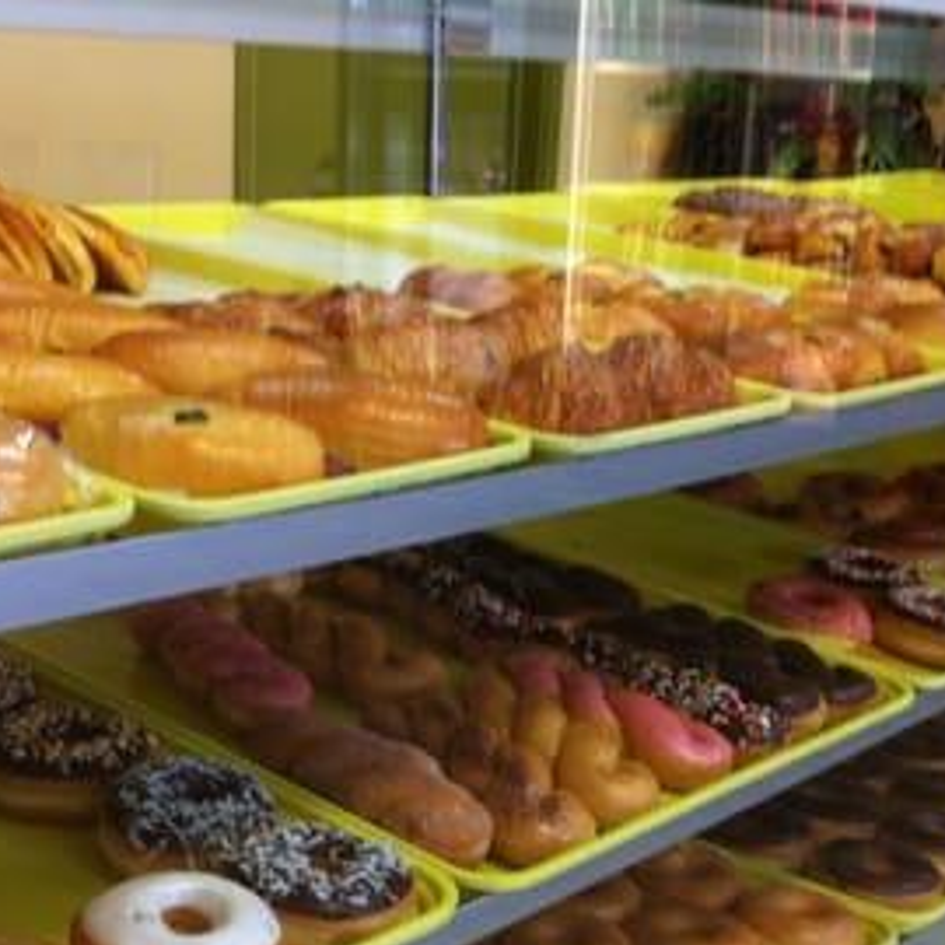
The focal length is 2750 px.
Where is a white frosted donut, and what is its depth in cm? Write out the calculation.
Location: (183, 925)
Endpoints: (85, 918), (281, 936)
Apparent span = √((281 − 85)² + (936 − 918)²) = 197 px
Actual span ≈ 8.8 cm
Distance = focal length × actual span ÷ apparent span = 2750 × 8.8 ÷ 197 = 122.8 cm
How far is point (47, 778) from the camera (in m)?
1.35
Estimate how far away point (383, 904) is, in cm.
127.6
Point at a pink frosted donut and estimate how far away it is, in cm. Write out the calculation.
Location: (670, 740)
Endpoints: (607, 694), (722, 775)
Apparent span = √((722 − 607)² + (775 − 694)²) = 141 px
Actual span ≈ 7.7 cm
Distance = focal length × actual span ÷ apparent span = 2750 × 7.7 ÷ 141 = 150.2 cm
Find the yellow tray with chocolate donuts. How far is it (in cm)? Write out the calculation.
Location: (180, 715)
Endpoints: (12, 638), (901, 708)
Apparent span = √((901 − 12)² + (708 − 638)²) = 892 px
Actual span ≈ 49.7 cm
Distance = focal length × actual span ÷ apparent span = 2750 × 49.7 ÷ 892 = 153.2 cm
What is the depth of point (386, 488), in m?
1.21
